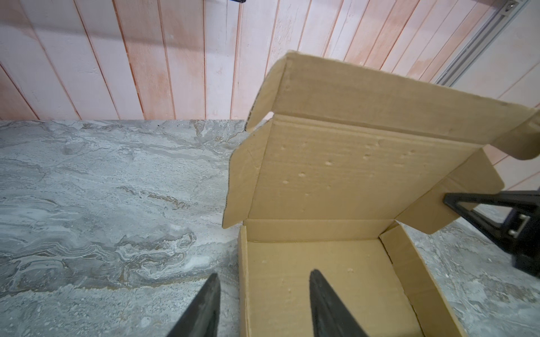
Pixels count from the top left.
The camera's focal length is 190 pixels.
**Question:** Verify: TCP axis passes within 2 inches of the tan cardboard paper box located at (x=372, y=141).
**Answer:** No

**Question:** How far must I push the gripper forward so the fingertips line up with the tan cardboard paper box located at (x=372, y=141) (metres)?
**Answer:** 0.13

